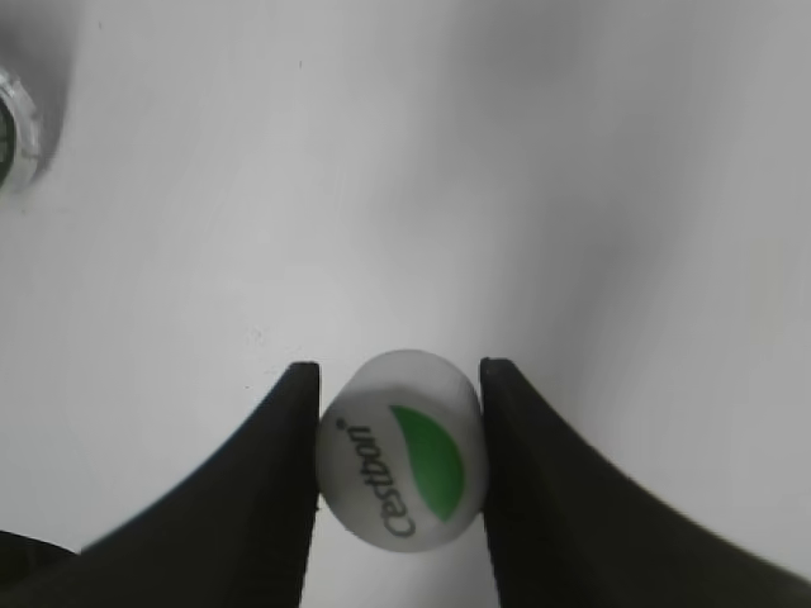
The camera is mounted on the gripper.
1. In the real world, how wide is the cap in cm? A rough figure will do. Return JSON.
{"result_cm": 3}
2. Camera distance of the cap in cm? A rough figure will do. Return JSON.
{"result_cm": 10}
